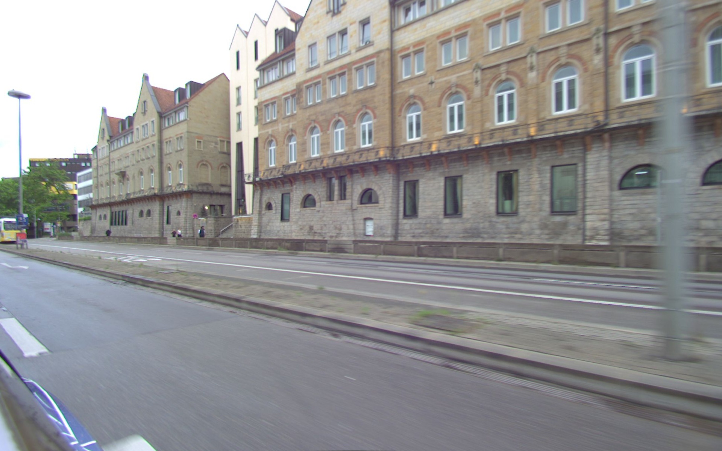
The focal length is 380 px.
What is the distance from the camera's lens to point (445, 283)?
1109 centimetres

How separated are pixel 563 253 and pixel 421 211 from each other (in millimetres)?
9602

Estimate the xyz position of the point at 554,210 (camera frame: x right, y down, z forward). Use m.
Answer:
(9.73, -0.67, 18.30)

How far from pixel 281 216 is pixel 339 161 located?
8.23 m

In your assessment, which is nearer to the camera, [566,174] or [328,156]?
[566,174]

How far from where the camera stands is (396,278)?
12301 mm

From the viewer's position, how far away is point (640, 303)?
7.82 meters

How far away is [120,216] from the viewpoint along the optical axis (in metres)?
59.4

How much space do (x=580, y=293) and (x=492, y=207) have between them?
11517mm

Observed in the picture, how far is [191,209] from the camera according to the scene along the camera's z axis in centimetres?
4417

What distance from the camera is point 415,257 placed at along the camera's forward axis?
61.5ft

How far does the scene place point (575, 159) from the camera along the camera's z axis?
1760 centimetres

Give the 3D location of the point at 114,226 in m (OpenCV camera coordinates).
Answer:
(-39.05, 0.32, 60.75)

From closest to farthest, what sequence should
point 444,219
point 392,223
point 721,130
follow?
point 721,130
point 444,219
point 392,223

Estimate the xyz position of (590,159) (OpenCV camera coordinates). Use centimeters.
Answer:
(1072, -288, 1710)

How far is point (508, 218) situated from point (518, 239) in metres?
1.22

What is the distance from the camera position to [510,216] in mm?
19511

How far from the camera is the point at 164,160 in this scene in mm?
48276

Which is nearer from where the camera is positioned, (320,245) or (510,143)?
(510,143)

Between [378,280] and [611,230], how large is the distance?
11.6 metres

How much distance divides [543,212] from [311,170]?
16.9 meters

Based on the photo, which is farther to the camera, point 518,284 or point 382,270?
point 382,270

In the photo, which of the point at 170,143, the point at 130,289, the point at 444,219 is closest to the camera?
the point at 130,289
